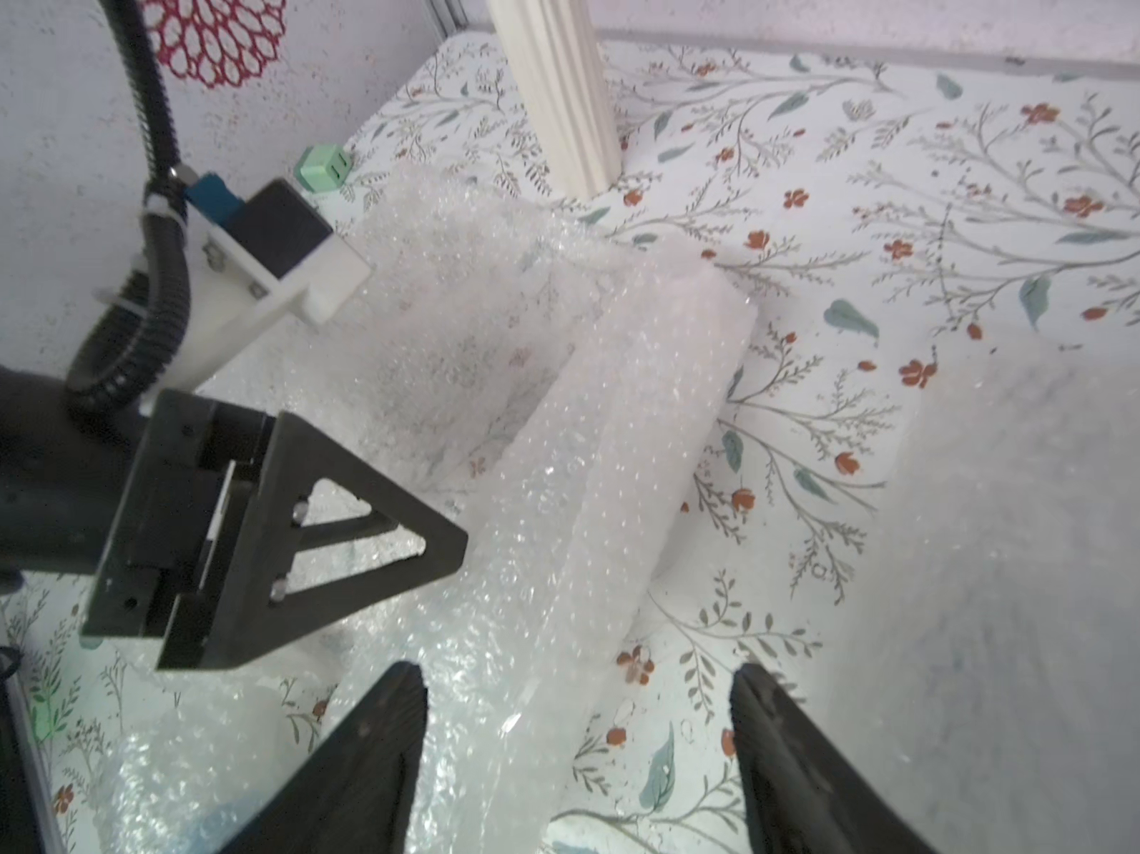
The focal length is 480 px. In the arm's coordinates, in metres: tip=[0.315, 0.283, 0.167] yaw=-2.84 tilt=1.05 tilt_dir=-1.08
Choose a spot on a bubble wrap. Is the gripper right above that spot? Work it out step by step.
Bubble wrap: pixel (522, 370)
Where the gripper would land: (681, 720)
Gap right in the image ~ -0.088 m
Gap up in the image ~ 0.196 m
Image right, in the arm's axes = (cos(yaw), sin(yaw)) = (cos(-2.84), sin(-2.84)) = (-0.955, -0.297)
Image up, in the arm's axes = (-sin(yaw), cos(yaw)) = (0.297, -0.955)
Move = gap right * image right + gap up * image up = -0.088 * (-0.955, -0.297) + 0.196 * (0.297, -0.955) = (0.142, -0.161) m
Goal = tip + move = (0.315, 0.283) + (0.142, -0.161) = (0.457, 0.122) m
Length of the move = sqrt(0.142**2 + (-0.161)**2) = 0.215 m
Lined up (within 0.02 m)? 0.215 >= 0.02, so no
